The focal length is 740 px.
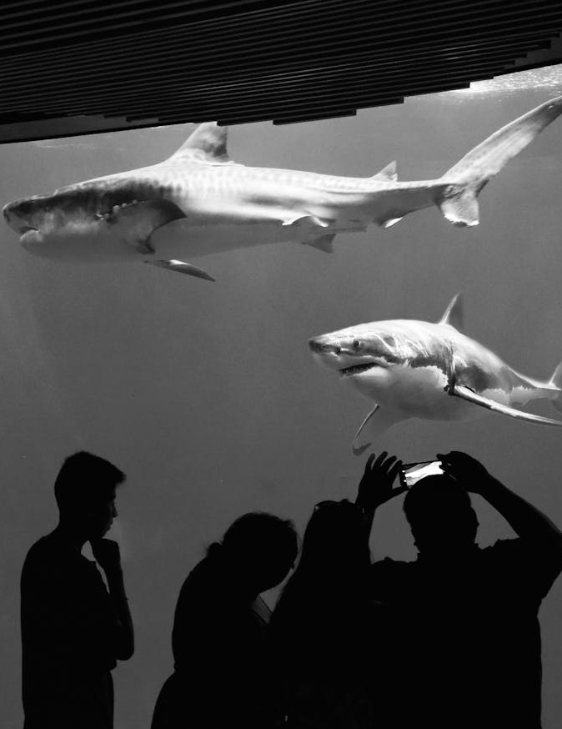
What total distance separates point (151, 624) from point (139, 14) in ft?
61.7

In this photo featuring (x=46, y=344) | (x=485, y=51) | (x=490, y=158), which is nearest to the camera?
(x=485, y=51)

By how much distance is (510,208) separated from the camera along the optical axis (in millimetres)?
29747

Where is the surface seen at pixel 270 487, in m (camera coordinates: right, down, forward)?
(-0.39, 4.61, 27.89)

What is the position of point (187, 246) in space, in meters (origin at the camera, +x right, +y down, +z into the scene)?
(-0.57, -0.72, 4.51)

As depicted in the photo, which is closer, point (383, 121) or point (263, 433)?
point (383, 121)

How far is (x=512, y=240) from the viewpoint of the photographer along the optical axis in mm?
29914

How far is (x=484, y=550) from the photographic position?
7.83 ft

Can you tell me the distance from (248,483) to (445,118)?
14209 mm

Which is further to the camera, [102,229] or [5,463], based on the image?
[5,463]

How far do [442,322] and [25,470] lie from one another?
62.5 feet

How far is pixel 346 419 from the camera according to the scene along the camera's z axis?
26251mm

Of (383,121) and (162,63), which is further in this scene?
(383,121)

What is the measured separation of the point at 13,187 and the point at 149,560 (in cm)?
1347

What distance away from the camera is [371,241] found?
30.3 metres

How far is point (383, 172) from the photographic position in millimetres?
4399

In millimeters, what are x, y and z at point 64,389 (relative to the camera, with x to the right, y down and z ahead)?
(-7047, 828, 24237)

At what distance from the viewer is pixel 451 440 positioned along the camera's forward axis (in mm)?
27961

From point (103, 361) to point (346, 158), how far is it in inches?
413

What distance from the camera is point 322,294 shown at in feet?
94.9

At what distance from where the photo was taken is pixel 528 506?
7.68ft

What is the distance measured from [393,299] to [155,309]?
949cm

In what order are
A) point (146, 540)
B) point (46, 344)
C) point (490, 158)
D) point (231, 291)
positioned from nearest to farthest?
point (490, 158) < point (146, 540) < point (46, 344) < point (231, 291)
